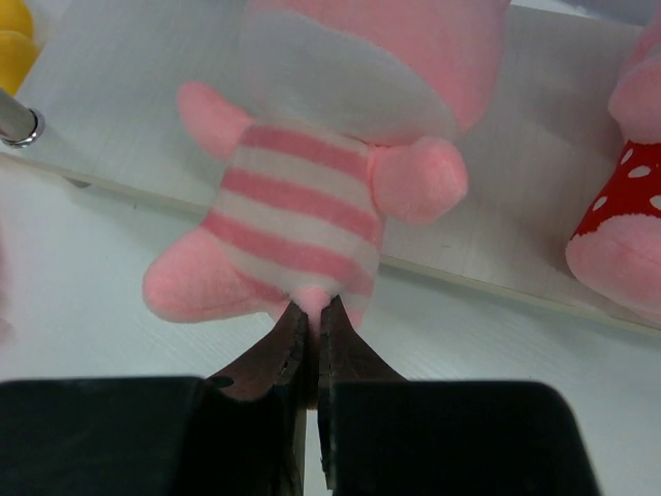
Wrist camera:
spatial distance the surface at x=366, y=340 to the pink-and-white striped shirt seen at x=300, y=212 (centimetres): 16.1
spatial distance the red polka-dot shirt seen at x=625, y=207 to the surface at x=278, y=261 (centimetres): 14.3
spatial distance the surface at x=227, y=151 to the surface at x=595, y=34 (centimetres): 25.5
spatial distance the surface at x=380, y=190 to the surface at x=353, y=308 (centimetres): 4.4
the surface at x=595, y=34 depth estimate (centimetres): 26.4
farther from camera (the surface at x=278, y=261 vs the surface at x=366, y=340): surface at x=366, y=340
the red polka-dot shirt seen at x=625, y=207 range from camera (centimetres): 16.6
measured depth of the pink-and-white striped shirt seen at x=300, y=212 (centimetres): 14.5
